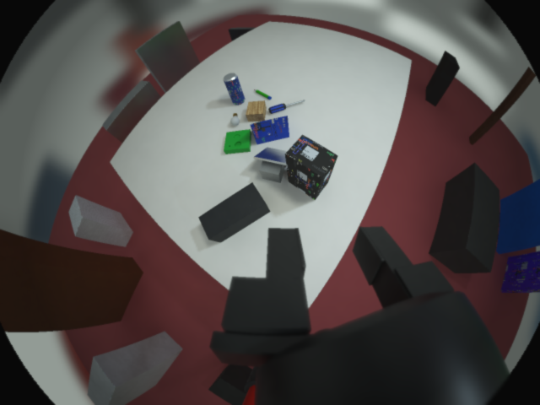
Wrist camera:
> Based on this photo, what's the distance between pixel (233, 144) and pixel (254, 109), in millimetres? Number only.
154
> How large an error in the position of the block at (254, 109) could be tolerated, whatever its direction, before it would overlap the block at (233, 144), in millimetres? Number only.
55
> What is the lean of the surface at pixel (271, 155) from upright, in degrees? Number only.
50
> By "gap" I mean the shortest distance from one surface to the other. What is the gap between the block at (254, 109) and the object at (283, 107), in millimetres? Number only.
12
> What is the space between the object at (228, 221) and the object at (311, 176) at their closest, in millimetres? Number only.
89
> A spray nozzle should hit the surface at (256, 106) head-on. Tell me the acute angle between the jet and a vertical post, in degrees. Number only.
0
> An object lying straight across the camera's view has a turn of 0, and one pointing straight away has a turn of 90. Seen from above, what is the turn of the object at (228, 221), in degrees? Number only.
31
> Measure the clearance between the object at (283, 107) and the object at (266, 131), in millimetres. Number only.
45
